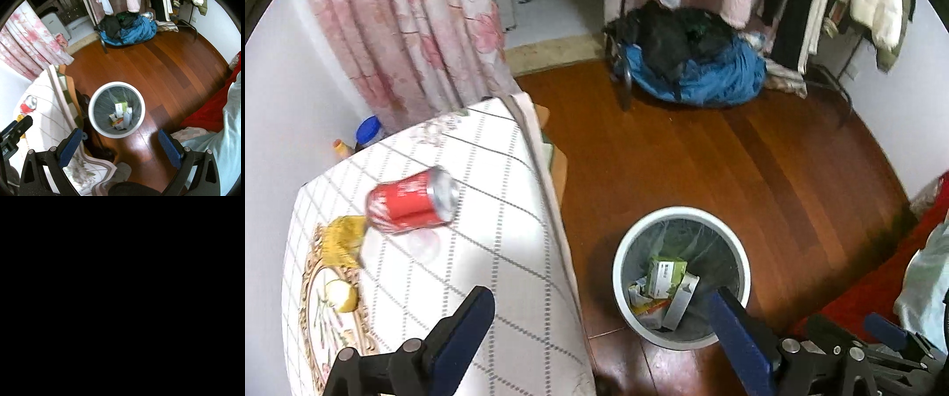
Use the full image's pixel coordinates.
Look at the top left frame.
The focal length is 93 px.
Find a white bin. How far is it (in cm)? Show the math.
Pixel: (92, 114)
Edge pixels: (116, 81), (116, 138)
Size in pixels = 138 − 81 = 57 px
Real size ≈ 25.6 cm
Depth = focal length × real size ÷ size in pixels = 93 × 25.6 ÷ 57 = 41.8 cm
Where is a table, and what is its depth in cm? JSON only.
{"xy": [49, 120], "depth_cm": 24.8}
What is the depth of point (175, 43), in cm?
77.8
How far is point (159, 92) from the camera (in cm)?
66.1
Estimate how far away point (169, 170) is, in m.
0.473
